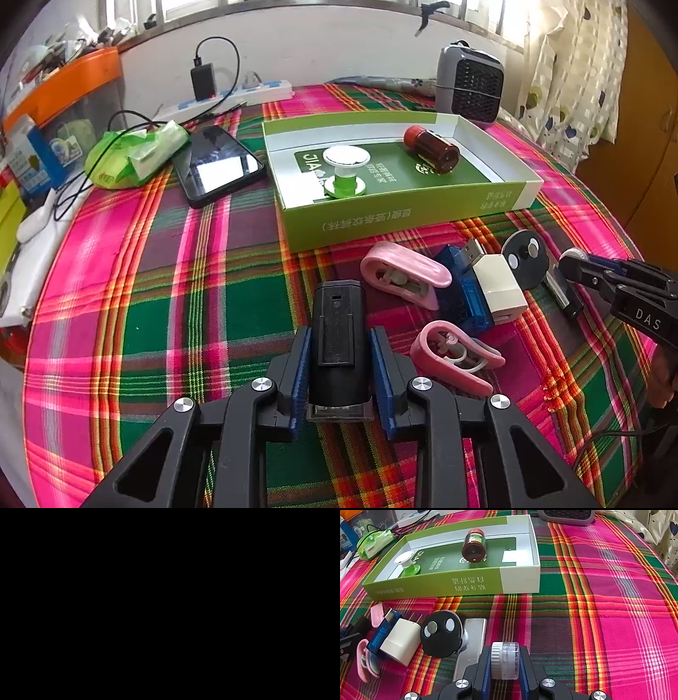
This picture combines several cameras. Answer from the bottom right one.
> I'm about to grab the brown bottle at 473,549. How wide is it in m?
approximately 0.029 meters
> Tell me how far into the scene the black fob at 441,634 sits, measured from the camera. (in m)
approximately 0.133 meters
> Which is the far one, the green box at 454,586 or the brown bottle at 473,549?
the brown bottle
